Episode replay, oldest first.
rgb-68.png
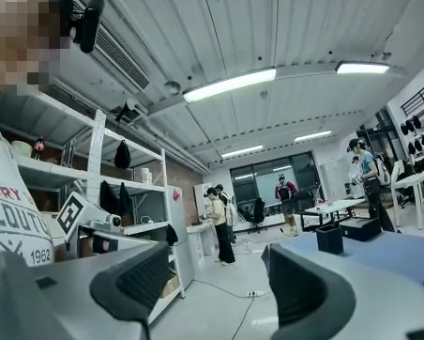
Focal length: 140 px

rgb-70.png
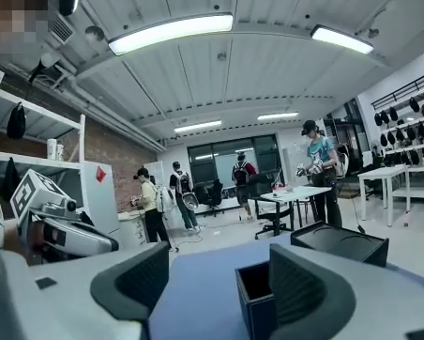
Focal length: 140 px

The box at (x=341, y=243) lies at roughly 25 centimeters from the camera.
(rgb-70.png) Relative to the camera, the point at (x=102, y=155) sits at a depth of 213 centimeters.
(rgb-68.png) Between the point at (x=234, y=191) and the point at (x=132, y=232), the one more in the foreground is the point at (x=132, y=232).
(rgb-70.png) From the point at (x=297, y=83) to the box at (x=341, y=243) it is 342 centimeters.
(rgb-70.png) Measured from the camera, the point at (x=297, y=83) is 251 centimeters away.
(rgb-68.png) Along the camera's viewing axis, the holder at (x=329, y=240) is 43 centimeters out.
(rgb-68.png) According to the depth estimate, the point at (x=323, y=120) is 310 centimeters from the camera.
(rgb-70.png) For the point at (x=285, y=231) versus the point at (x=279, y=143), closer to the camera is the point at (x=285, y=231).
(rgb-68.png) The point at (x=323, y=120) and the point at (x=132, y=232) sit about 464 centimeters from each other.
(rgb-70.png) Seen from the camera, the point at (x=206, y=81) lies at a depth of 226 centimeters.
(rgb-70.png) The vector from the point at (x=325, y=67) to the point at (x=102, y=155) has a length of 446 centimeters.
